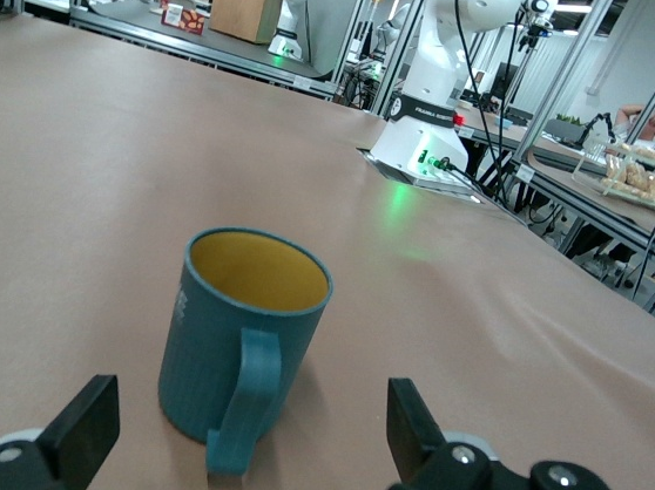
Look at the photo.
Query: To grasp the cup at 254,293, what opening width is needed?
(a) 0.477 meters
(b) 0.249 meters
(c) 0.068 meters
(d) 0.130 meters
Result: c
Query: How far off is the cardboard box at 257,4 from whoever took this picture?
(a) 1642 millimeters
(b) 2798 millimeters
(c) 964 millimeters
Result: b
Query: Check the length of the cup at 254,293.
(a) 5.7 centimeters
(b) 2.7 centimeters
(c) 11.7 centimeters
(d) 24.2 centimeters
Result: c
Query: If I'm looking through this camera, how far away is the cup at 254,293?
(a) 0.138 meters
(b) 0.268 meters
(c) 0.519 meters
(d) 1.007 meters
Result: b
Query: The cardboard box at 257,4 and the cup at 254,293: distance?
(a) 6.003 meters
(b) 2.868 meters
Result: b
